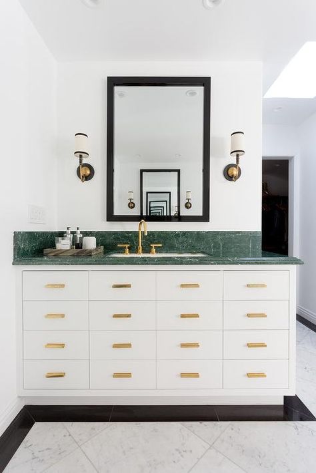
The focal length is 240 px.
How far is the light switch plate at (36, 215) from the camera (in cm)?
178.2
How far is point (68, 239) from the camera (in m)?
1.85
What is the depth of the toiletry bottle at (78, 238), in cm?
189.9
